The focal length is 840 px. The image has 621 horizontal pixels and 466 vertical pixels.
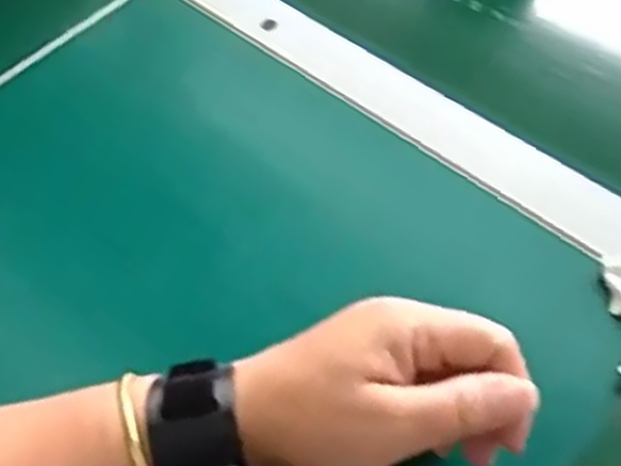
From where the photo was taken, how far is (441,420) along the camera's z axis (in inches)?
12.86

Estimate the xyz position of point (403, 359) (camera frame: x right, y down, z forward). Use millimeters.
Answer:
(34, 48, 335)

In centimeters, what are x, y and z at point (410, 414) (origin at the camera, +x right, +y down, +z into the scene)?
(3.6, 6.6, 32.5)

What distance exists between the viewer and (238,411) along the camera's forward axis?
32.5 cm

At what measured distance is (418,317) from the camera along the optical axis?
337mm

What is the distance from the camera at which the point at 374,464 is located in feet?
1.089

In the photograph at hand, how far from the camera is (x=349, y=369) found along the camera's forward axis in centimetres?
32.7

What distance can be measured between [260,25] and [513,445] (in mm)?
310

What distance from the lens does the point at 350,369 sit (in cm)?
32.7

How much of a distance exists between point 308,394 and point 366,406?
2.2 cm

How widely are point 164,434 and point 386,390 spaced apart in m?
0.085

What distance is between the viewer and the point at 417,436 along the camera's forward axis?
327 mm

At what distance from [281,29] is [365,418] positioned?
0.997 ft

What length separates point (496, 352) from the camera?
13.53 inches

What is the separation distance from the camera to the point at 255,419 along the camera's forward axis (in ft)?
1.059

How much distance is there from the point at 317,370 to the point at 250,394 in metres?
0.027

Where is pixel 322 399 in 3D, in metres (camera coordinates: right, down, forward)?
(0.003, 0.061, 0.323)
